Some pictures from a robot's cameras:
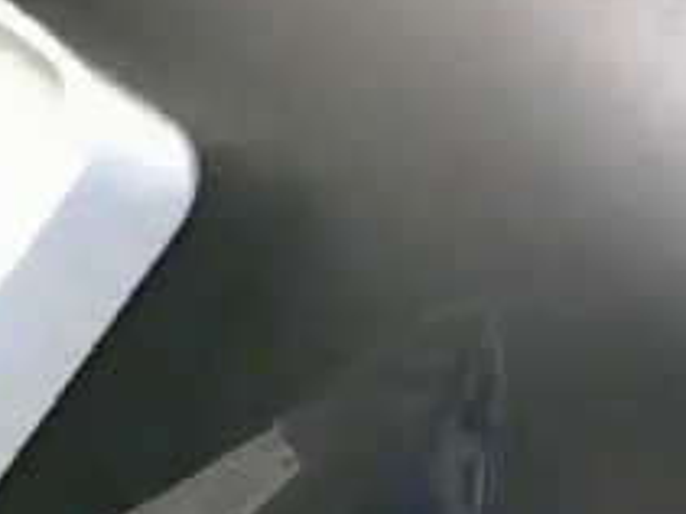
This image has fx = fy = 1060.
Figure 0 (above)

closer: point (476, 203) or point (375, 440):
Point (375, 440).
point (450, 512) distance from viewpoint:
9.2 centimeters.
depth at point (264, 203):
33.2 centimeters.
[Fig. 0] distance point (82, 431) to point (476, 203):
13.4 centimeters.
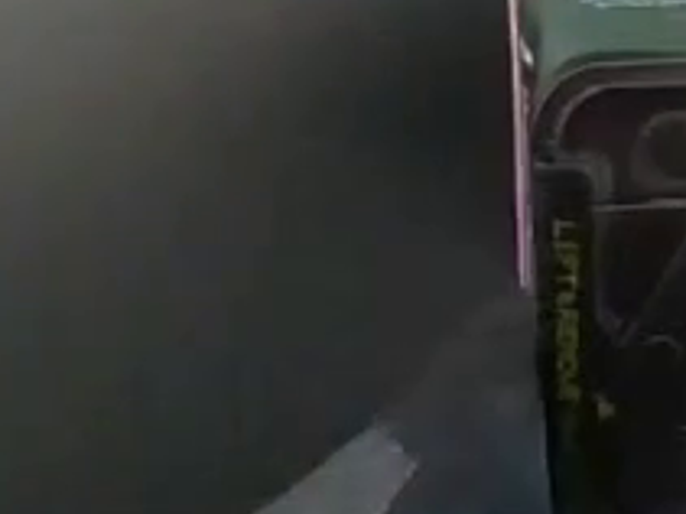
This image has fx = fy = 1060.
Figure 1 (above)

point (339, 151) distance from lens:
16.6 centimeters.
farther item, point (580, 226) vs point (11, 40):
Point (11, 40).
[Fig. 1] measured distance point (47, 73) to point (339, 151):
4.3 centimeters.
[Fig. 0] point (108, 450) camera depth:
34.1 centimeters.
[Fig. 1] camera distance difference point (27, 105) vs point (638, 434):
8.2 centimeters.
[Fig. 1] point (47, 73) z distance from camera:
16.7 centimeters.
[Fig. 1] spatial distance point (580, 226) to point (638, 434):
1.9 centimeters.
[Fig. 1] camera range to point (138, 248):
17.6 centimeters.
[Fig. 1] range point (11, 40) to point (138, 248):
3.6 centimeters.
